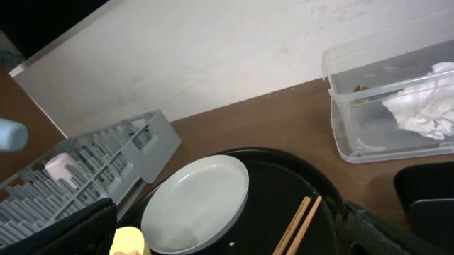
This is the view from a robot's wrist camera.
Input: By how much should the gripper move forward to bring its tips level with the plate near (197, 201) in centimetres? A rough figure will do.
Output: 22 cm
Input: The plate, relative to the gripper: left side or right side?
Output: left
